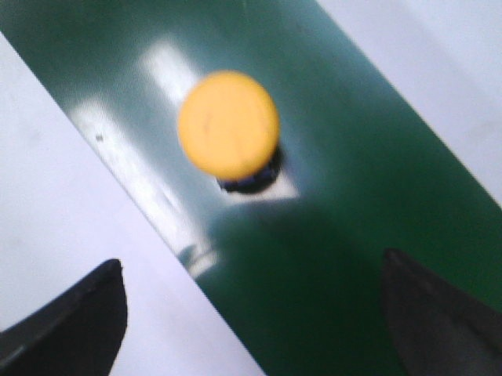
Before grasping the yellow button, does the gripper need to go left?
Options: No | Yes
Yes
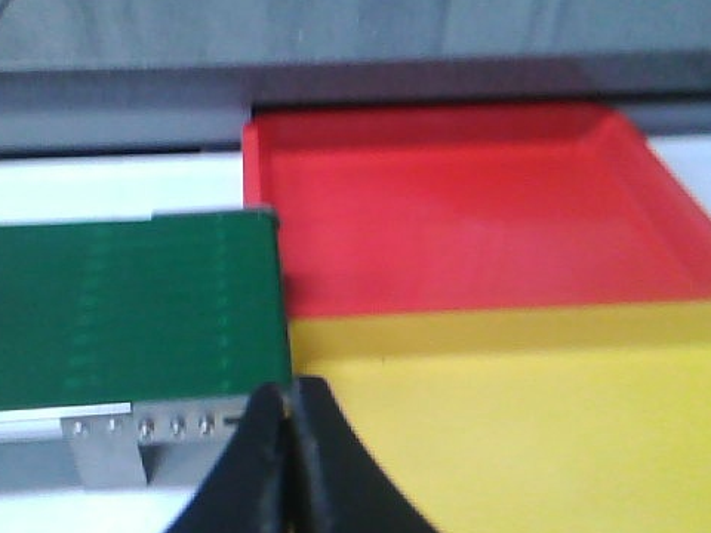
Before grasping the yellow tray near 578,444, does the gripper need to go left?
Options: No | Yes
No
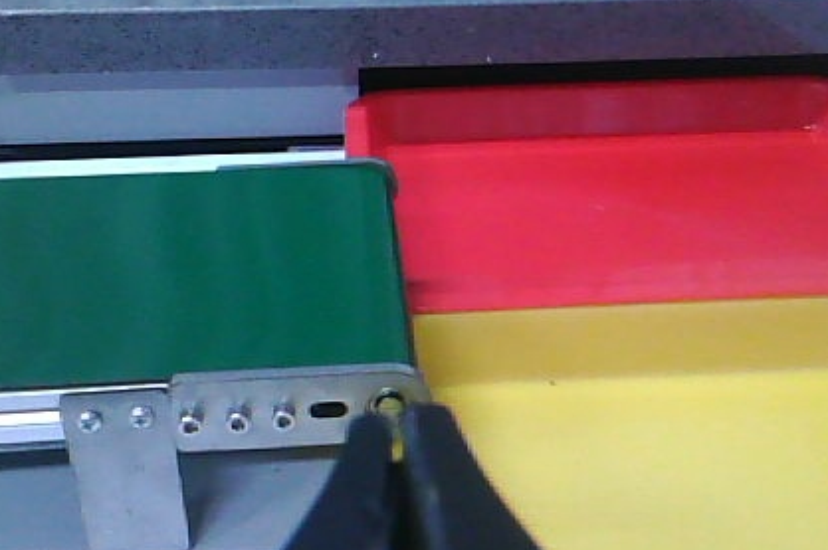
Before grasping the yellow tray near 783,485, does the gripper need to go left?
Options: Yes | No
No
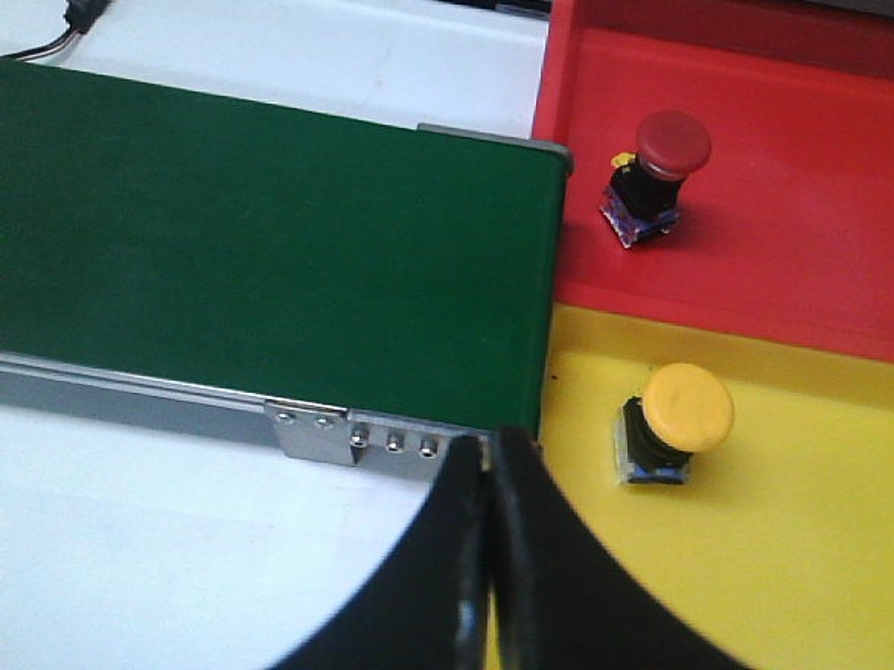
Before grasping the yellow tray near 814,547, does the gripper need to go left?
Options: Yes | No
No
